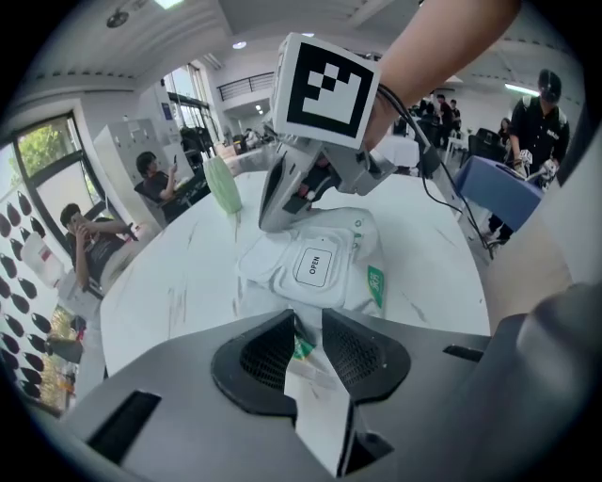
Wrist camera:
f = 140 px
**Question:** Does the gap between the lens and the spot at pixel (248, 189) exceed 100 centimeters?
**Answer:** No.

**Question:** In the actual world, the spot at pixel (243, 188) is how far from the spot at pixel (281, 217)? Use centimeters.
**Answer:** About 34.0 centimeters.

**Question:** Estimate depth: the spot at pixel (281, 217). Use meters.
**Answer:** About 0.156 meters.

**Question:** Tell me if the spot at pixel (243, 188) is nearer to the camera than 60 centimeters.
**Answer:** Yes.

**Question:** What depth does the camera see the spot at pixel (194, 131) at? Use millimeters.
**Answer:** About 2398 millimeters.

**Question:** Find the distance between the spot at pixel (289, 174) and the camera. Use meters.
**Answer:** About 0.124 meters.

